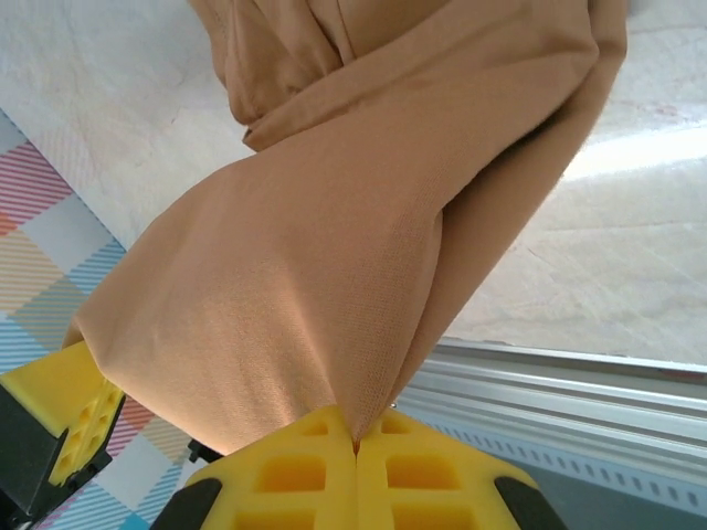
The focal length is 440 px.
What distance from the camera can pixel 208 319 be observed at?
5.54 inches

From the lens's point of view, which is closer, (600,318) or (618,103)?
(618,103)

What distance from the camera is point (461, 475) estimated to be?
2.49 inches

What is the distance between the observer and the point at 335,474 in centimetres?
6.4

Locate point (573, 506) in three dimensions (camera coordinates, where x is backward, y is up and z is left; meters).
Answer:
(-0.399, -0.223, -0.209)

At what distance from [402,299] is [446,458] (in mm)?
33

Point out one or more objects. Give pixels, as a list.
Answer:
- tan t-shirt [366, 220]

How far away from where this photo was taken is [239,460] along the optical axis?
6.8 cm

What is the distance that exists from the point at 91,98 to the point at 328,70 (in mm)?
299

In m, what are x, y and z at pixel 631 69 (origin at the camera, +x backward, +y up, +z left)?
(-0.158, 0.073, -0.104)

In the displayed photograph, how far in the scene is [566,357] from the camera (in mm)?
277

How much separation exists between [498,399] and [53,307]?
0.611 meters

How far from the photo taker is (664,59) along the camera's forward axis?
15.1 centimetres

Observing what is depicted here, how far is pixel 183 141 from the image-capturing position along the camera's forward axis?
0.357 meters

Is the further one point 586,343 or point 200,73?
point 200,73

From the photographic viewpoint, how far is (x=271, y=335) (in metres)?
0.123

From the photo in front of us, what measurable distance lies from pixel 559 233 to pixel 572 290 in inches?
1.57
